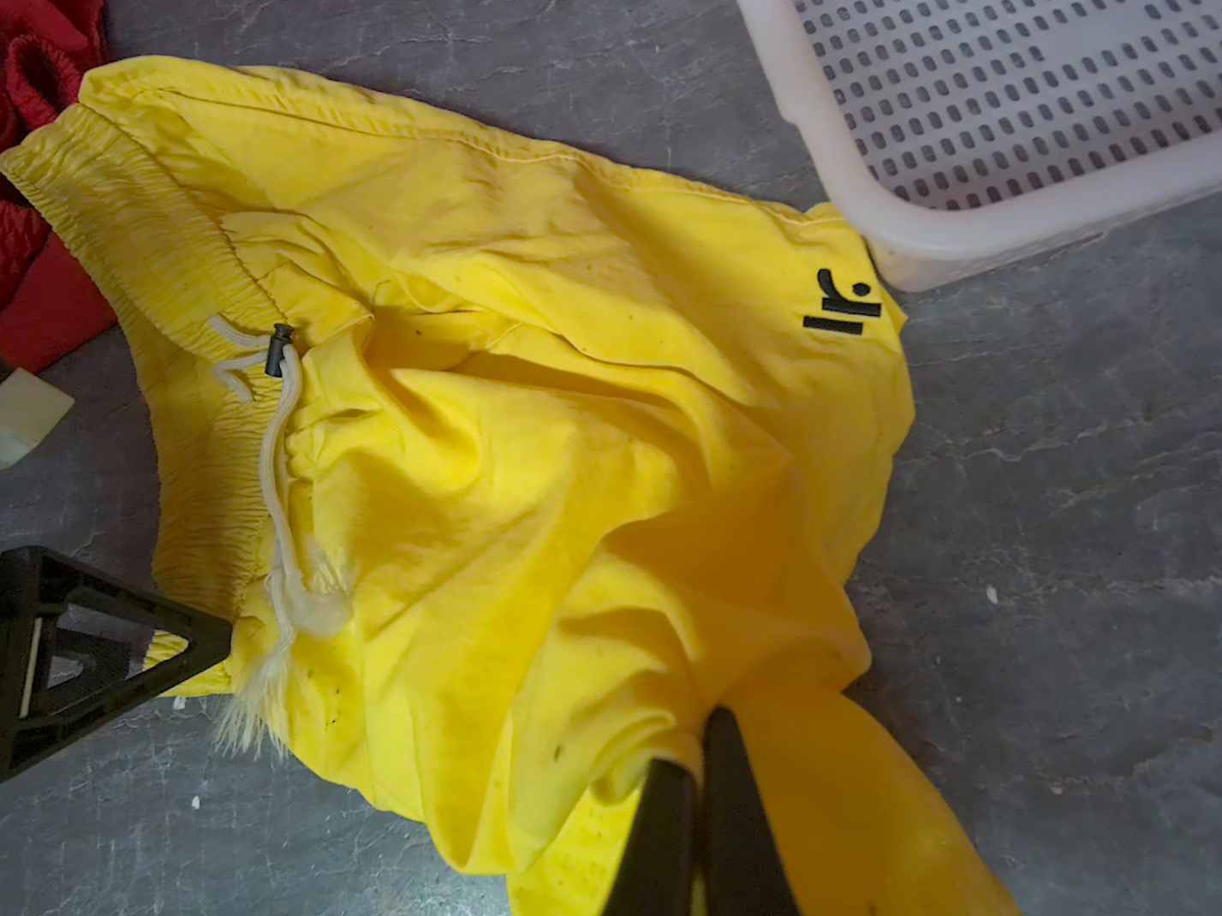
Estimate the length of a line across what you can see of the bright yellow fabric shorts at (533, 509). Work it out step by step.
True span ≈ 34.4 cm
Edges: (161, 585), (902, 435)
Apparent span = √((902 - 161)² + (585 - 435)²) = 756 px
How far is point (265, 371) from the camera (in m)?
0.281
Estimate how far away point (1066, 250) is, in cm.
26.3
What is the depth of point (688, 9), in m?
0.340
